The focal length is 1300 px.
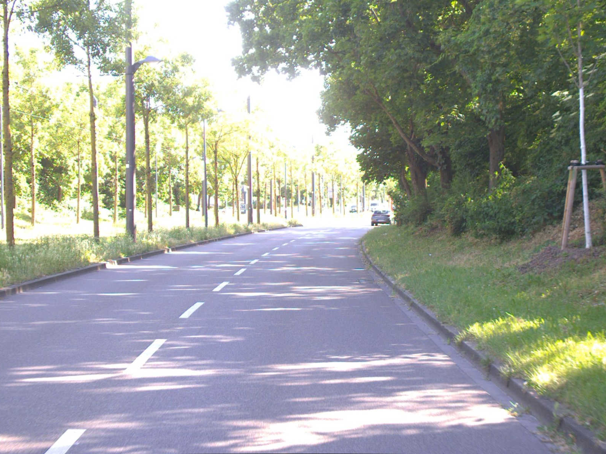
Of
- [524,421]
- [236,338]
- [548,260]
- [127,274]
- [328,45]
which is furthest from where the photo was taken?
[328,45]

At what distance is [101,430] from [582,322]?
636 centimetres

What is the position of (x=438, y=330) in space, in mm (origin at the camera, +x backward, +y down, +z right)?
(-16530, 1302, 1725)

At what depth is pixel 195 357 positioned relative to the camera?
13.2 metres

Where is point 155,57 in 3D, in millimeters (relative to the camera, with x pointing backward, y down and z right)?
(-45427, -5913, -5175)

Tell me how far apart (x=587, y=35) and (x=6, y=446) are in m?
13.5

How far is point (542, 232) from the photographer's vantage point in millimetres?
23462

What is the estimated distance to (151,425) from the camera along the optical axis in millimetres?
9060

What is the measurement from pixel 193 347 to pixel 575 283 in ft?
18.7

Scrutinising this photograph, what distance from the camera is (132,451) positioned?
26.7 ft

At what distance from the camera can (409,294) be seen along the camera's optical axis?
22.6 metres

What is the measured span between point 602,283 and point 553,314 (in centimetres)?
245

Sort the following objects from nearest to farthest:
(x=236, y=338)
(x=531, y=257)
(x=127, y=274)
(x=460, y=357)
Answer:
(x=460, y=357)
(x=236, y=338)
(x=531, y=257)
(x=127, y=274)

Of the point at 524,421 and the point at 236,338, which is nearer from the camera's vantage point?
the point at 524,421

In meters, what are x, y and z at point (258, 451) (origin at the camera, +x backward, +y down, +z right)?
(-8.18, 1.41, -0.28)

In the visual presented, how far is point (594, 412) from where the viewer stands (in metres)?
8.49

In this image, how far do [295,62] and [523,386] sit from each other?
28.4 meters

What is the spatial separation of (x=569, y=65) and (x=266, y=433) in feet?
49.4

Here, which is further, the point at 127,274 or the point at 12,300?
the point at 127,274

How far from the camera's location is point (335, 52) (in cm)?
3551

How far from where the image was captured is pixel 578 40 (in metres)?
19.5

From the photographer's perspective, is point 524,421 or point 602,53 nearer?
point 524,421

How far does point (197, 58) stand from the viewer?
46943mm
